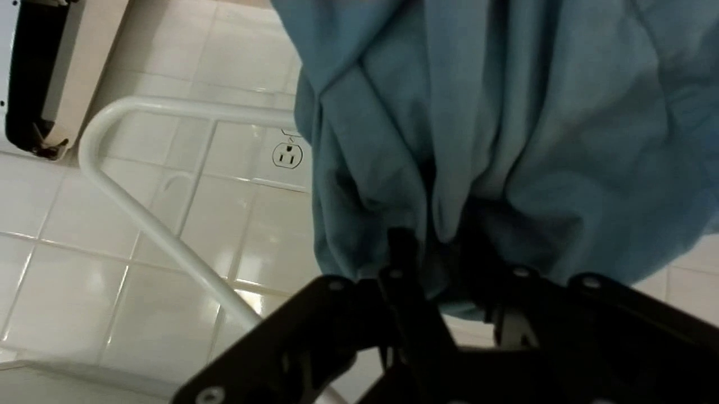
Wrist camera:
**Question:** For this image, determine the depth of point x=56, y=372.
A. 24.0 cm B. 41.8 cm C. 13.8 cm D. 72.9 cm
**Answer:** B. 41.8 cm

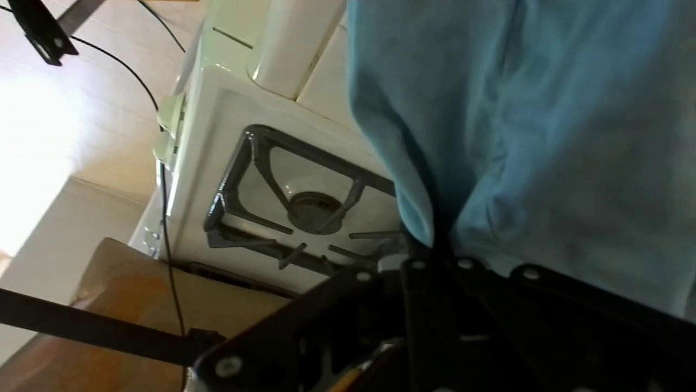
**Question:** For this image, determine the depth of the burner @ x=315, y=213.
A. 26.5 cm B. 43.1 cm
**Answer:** B. 43.1 cm

